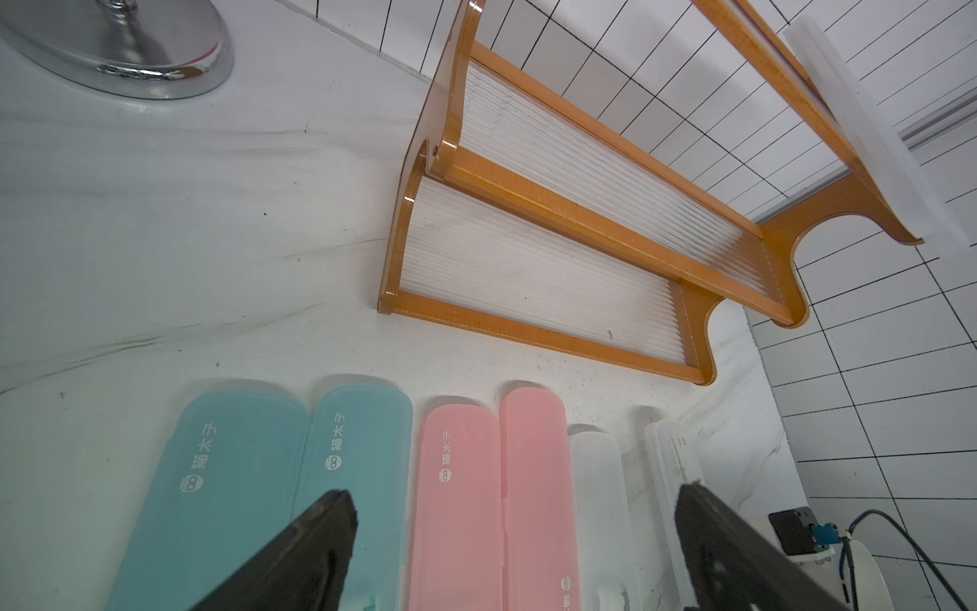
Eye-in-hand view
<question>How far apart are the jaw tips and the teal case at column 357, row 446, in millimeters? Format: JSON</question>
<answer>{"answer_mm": 202}</answer>
